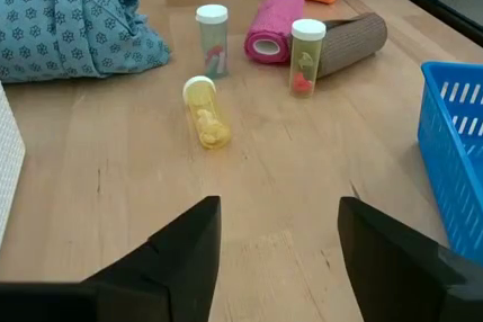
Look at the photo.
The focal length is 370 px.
Is rightward gripper motion going to take it away from the yellowish bottle seen at x=204, y=122?
[A] Yes
[B] No
=> [A]
Should the gripper go down or up in the frame to widen its gap from the pink roll seen at x=273, y=34?
[A] up
[B] down
=> [B]
The spot occupied by the yellowish bottle seen at x=204, y=122 is where the pink roll seen at x=273, y=34 needs to end up; what move in the camera's left/right, up/down and forward/back directions gets it there?
[A] right by 6.3 cm, up by 9.1 cm, back by 5.2 cm
[B] left by 6.3 cm, down by 9.1 cm, back by 5.2 cm
[C] left by 6.3 cm, up by 9.1 cm, back by 5.2 cm
[D] right by 6.3 cm, down by 9.1 cm, back by 5.2 cm
=> [B]
